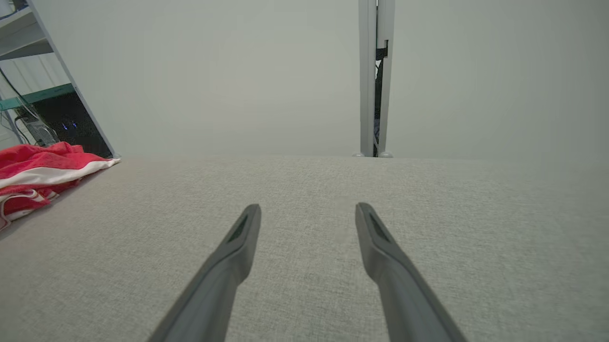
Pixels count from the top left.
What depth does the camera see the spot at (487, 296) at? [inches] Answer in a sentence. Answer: The camera sees the spot at (487, 296) at a depth of 5.8 inches.
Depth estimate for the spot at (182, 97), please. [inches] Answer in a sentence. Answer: Looking through the camera, the spot at (182, 97) is about 26.8 inches away.
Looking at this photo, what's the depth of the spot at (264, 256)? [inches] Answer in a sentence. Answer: The distance between the camera and the spot at (264, 256) comes out to 7.7 inches.
